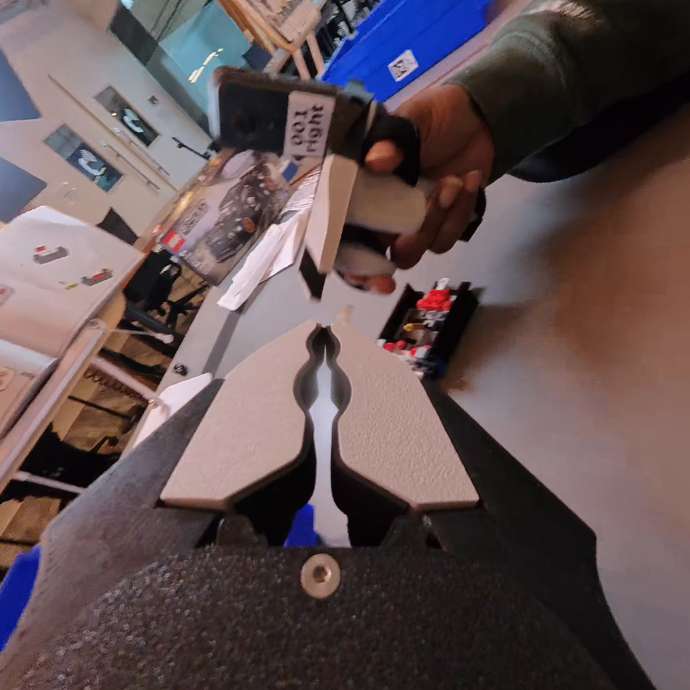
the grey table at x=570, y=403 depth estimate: 187 millimeters
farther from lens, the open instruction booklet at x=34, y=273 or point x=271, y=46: Point x=271, y=46
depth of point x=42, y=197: 3750 millimeters
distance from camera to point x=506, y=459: 74 millimeters
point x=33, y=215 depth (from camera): 379 millimeters
